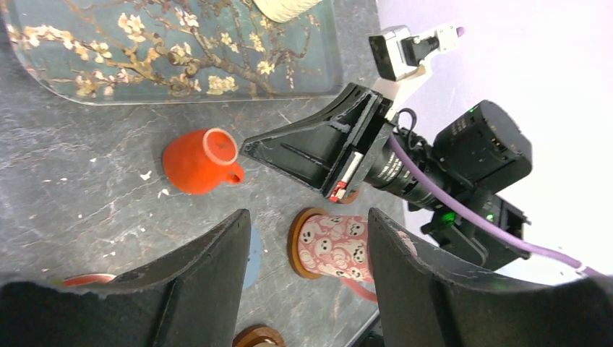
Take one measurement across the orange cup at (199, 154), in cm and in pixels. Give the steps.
Physical span ≈ 5.9 cm
Edge pixels: (192, 131), (210, 190)
Span in the image = sqrt((210 - 192)^2 + (190 - 131)^2) = 62 px
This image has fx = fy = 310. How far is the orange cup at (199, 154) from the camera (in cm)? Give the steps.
Depth = focal length * physical span / span in the image = 310 * 5.9 / 62 = 29.5 cm
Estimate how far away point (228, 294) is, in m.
0.107
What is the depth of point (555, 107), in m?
0.599
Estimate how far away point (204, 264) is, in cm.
8.3
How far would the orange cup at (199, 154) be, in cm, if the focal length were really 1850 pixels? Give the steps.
Depth = focal length * physical span / span in the image = 1850 * 5.9 / 62 = 176.0 cm
